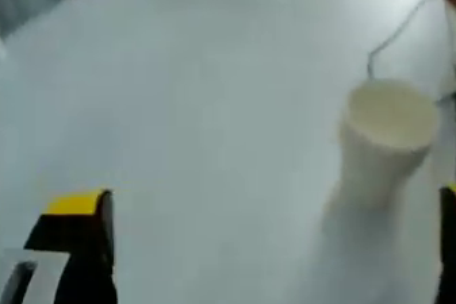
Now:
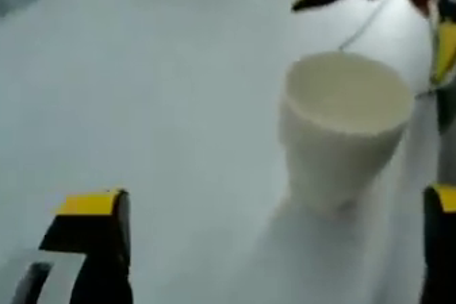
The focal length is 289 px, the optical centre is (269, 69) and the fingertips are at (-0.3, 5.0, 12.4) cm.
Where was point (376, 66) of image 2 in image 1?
[407, 93]
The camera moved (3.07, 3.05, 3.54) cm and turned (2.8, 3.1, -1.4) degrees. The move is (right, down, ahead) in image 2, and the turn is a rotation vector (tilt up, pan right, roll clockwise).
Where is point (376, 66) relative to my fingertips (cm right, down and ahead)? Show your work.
In image 1: (407, 93)
Lens distortion: large, but it mostly cancels out here
Corrected for the turn = (407, 93) rotated by (-2.8, -3.1, 1.4) degrees = (388, 110)
Shift in y = 110 - 66 = 44 px
Pixels from centre = 110 - 69 = 41 px
Depth = (focal length * move down - pixels from centre * move ahead) / shift = (289 * 3.05 - 41 * 3.54) / 44 = (881.45 - 145.14) / 44 = 736.31 / 44 = 16.7 cm
Right of the camera: about 6.5 cm
Down from the camera: about -0.2 cm
Offset = (right, down, depth) - fingertips = (6.5, -0.2, 16.7) - (-0.3, 5.0, 12.4) = (6.8, -5.2, 4.3) cm
Between the fingers? no
